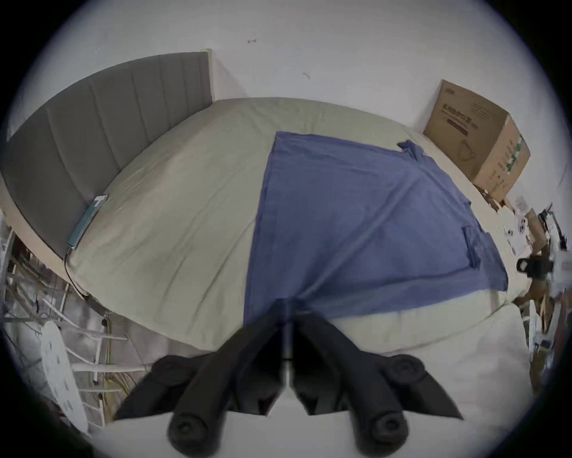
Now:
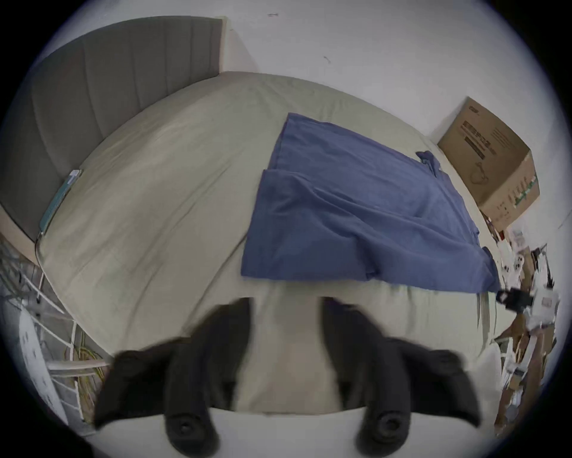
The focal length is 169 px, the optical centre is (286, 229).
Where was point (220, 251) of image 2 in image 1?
[235, 236]
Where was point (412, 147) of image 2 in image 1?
[395, 140]
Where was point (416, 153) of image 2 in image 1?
[398, 144]
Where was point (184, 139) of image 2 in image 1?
[195, 164]
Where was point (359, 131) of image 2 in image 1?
[340, 136]
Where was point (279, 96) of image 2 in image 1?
[267, 117]
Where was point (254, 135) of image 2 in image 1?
[251, 154]
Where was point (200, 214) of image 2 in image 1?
[217, 214]
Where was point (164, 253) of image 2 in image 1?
[192, 243]
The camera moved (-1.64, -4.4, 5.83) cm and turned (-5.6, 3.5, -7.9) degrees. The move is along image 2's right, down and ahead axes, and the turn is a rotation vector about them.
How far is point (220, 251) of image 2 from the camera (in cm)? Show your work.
In image 1: (235, 236)
Lens distortion: small
With the camera's turn undone = (235, 236) rotated by (5.6, -3.5, 7.9) degrees = (224, 212)
Parallax in y = 212 - 251 = -39 px
Pixels from centre = 212 - 229 = -17 px
Depth = (focal length · move down - pixels from centre · move ahead) / parallax = (169 · (-4.4) - (-17) · 5.83) / (-39) = (-743.6 - (-99.11)) / (-39) = -644.49 / (-39) = 16.5 cm
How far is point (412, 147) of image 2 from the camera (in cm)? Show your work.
In image 1: (395, 140)
Lens distortion: too large to triangulate
Depth ≈ 47.7 cm
